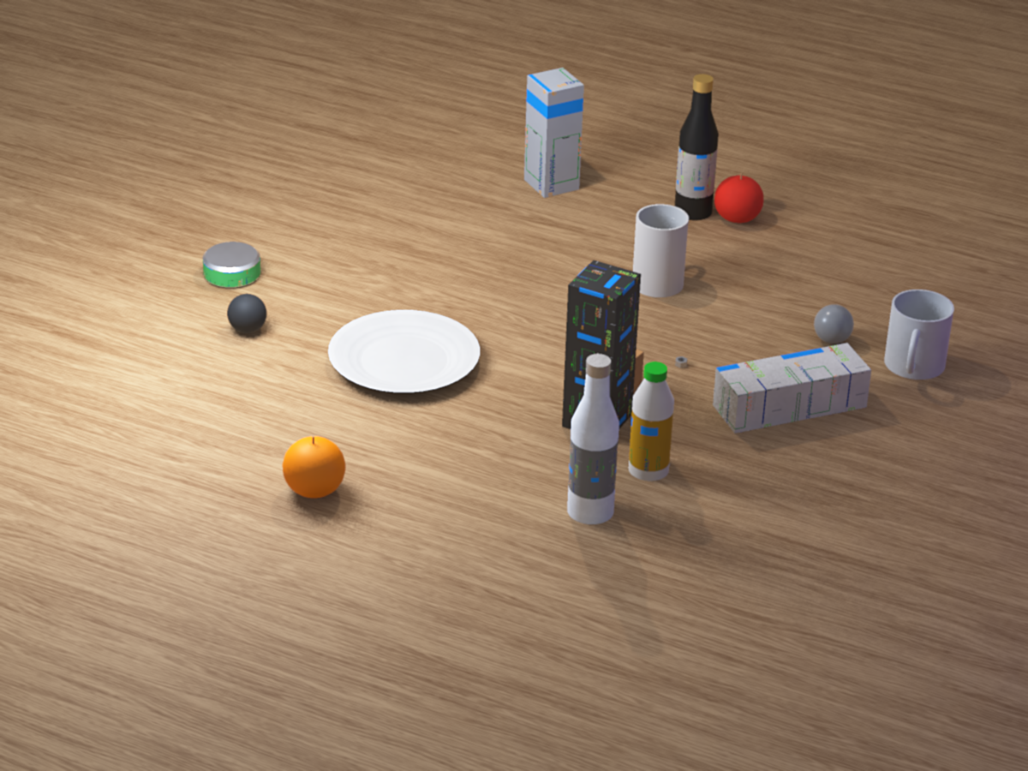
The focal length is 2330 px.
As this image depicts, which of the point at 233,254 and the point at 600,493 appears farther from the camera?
the point at 233,254

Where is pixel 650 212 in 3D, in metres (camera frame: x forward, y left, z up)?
(3.446, -0.202, 0.257)

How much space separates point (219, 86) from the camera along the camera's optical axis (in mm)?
3984

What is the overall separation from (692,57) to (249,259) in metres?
1.061

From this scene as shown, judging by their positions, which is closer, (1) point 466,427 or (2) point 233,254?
(1) point 466,427

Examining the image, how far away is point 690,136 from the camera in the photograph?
3.567 m

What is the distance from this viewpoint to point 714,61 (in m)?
4.117

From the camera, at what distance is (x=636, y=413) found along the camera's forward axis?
3017mm

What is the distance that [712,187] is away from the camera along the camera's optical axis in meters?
3.623

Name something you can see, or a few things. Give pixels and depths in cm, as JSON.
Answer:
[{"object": "plate", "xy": [403, 350], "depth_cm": 330.1}, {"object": "box", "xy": [603, 332], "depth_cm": 304.5}]

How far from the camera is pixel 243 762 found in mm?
2597

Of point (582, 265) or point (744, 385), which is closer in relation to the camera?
point (744, 385)

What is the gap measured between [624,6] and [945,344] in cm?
128.2

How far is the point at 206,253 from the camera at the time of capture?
11.324 feet

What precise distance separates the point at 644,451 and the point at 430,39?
1.364 meters

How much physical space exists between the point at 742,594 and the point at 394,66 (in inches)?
60.25

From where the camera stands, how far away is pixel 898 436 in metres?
3.161

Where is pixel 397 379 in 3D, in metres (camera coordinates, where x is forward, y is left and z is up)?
(3.240, 0.162, 0.009)
